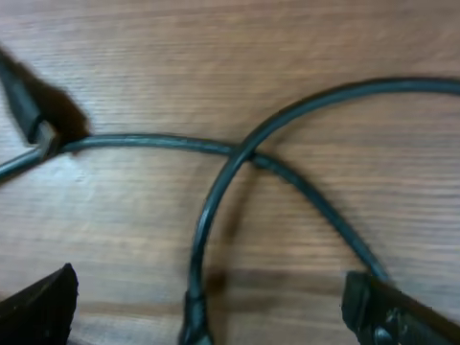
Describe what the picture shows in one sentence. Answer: A close-up, slightly blurry view of thin dark cable crossing over itself on a brown wood-grain surface, with dark gripper fingertips at the bottom corners and a dark object at the upper left.
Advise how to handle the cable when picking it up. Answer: Grip it gently and avoid yanking or kinking it.
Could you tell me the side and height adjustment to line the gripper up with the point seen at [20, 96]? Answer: 3.3 inches to the left, 1.8 inches up.
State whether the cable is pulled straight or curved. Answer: Curved
